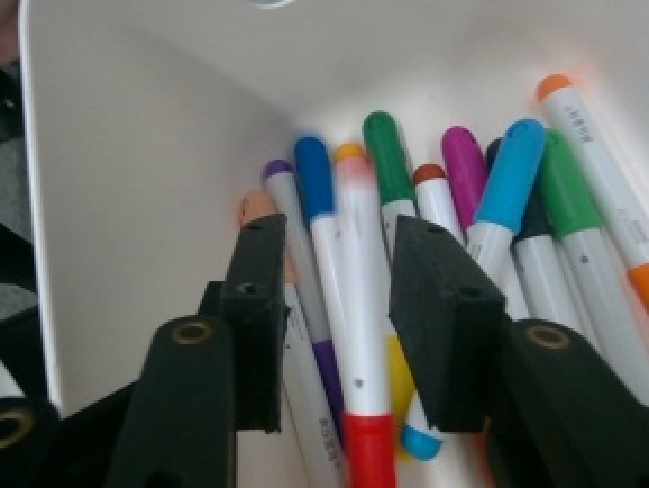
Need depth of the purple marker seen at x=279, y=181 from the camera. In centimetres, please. 22.2 cm
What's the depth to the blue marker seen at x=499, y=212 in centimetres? 18.0 cm
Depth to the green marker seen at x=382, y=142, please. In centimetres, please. 21.4 cm
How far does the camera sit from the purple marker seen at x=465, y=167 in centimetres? 20.1 cm
